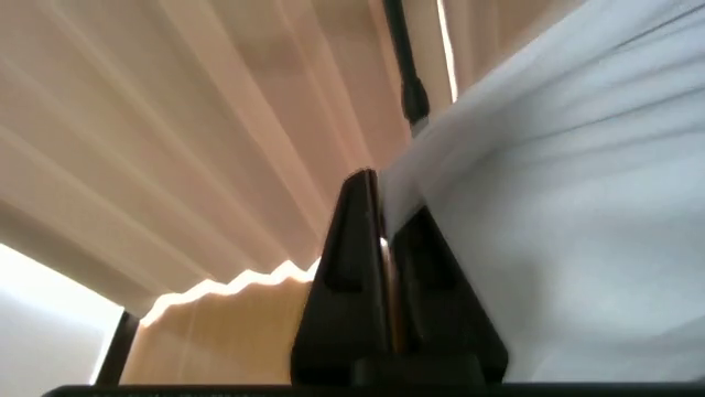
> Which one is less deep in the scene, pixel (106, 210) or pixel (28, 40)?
Pixel (28, 40)
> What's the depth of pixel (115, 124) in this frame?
32.4 inches
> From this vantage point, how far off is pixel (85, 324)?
48.1 inches
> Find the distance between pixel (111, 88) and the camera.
29.7 inches
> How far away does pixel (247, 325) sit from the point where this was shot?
51.2 inches
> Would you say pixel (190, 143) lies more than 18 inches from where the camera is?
Yes
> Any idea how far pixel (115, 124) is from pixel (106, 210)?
13.7 inches
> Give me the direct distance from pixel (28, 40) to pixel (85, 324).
37.8 inches
